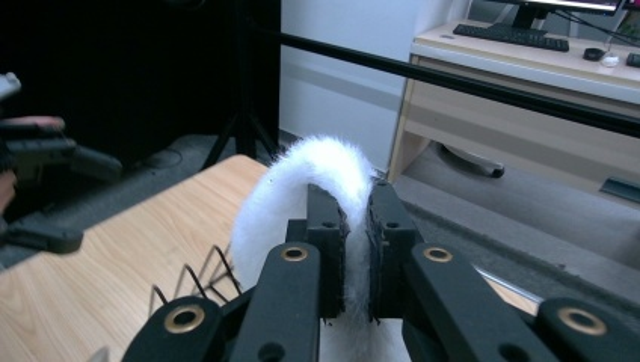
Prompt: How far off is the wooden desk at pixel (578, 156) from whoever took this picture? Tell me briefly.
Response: 45.6 inches or so.

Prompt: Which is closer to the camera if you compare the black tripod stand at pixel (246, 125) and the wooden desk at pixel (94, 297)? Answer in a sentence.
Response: The wooden desk is closer.

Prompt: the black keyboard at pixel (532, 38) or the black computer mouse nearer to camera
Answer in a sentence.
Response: I'd say the black computer mouse.

